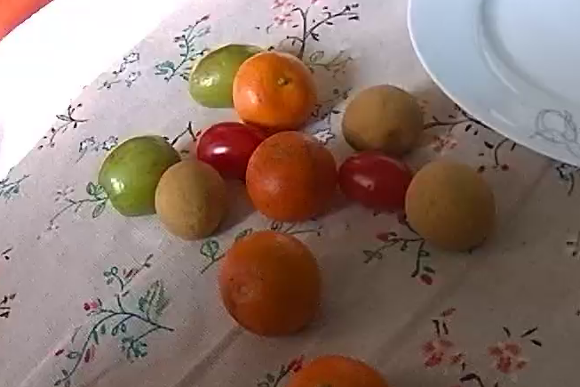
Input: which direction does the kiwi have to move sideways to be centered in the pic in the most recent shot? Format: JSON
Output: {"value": "left"}
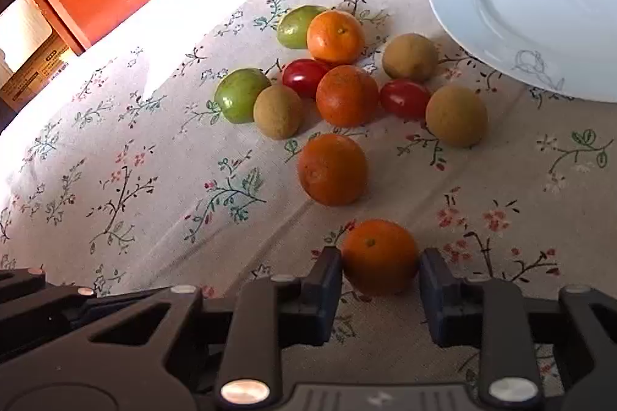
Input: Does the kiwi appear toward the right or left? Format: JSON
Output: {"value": "right"}
